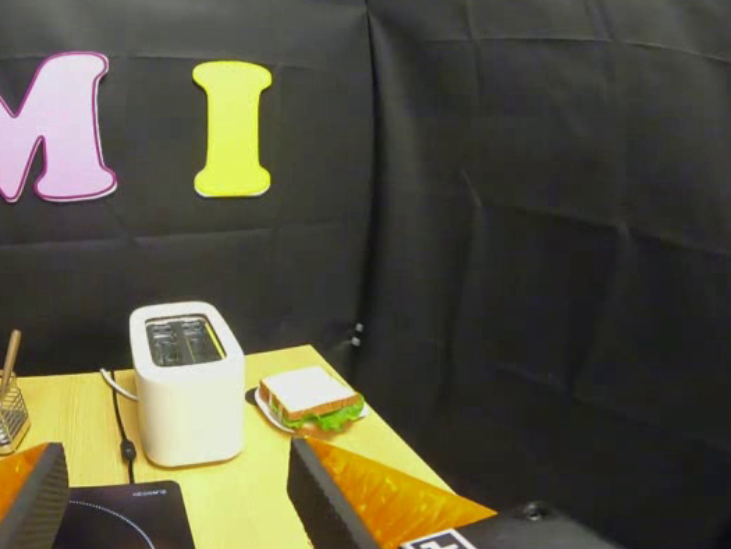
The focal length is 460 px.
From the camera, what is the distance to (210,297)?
0.898m

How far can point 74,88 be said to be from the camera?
0.624 m

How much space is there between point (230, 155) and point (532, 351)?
0.760 m

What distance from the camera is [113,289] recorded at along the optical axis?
0.772 metres

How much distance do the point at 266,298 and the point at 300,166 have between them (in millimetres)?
339

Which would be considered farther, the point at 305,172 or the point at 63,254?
the point at 305,172

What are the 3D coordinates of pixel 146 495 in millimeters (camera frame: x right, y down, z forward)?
(-192, 260, 361)

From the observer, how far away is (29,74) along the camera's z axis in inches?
22.19

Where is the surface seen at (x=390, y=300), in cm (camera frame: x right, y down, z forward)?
(6.2, 6.8, 107.2)

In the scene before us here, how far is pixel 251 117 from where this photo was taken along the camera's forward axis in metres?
0.848

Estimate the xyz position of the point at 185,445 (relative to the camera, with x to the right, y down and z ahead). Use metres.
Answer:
(-0.189, 0.229, 0.454)

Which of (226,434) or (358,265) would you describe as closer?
(226,434)

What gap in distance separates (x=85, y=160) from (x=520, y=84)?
34.24 inches

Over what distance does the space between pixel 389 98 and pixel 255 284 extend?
1.900 feet

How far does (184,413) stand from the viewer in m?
0.439

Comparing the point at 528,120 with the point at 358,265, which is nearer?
the point at 528,120

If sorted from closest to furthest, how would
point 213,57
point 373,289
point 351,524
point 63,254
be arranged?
1. point 351,524
2. point 63,254
3. point 213,57
4. point 373,289

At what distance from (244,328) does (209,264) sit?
191 mm

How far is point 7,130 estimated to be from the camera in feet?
1.865

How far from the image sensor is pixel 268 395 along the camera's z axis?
23.76 inches

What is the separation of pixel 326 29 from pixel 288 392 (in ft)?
2.879

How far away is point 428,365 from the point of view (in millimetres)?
1018

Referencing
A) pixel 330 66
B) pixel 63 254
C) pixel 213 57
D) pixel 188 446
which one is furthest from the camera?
pixel 330 66
